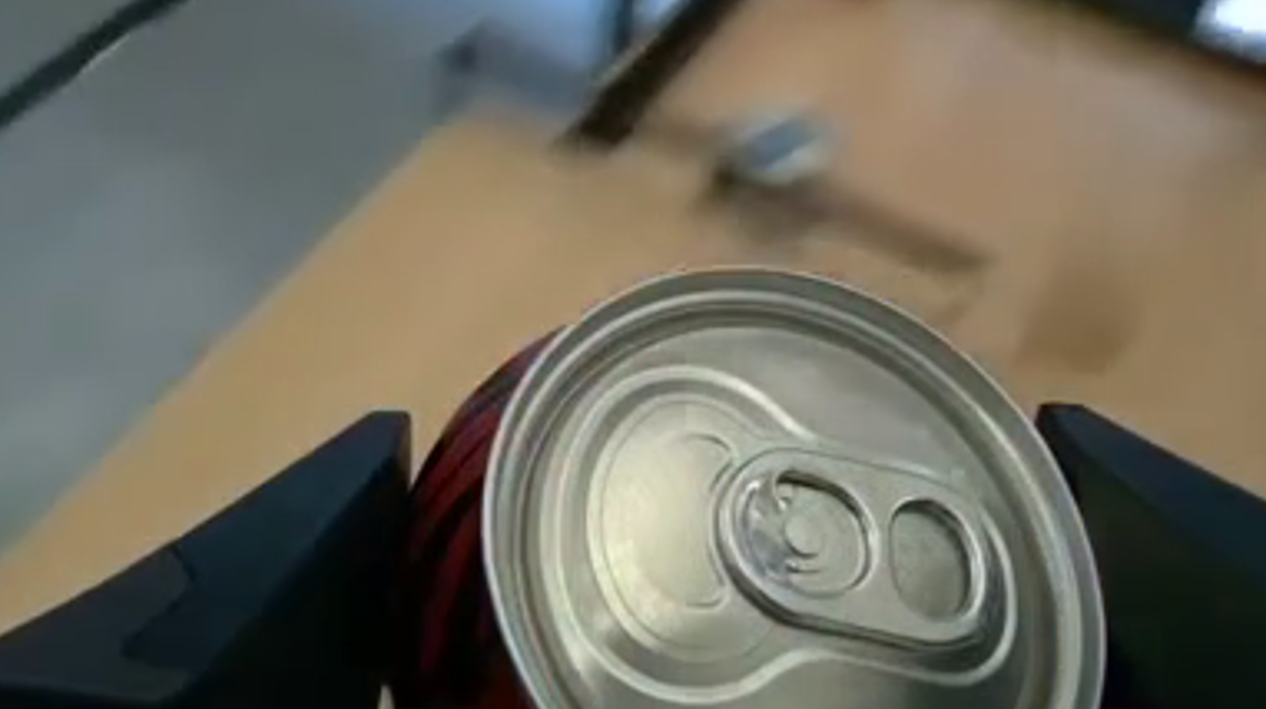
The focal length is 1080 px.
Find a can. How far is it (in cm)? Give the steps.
Pixel: (753, 627)
Opposite edges: (405, 561), (1092, 561)
Apparent size = 1092 - 405 = 687 px
Real size: about 5.7 cm
Distance from the camera = focal length * real size / apparent size = 1080 * 5.7 / 687 = 9.0 cm
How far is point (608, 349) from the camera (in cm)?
9.9
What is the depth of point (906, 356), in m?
0.103
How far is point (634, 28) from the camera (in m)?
0.712
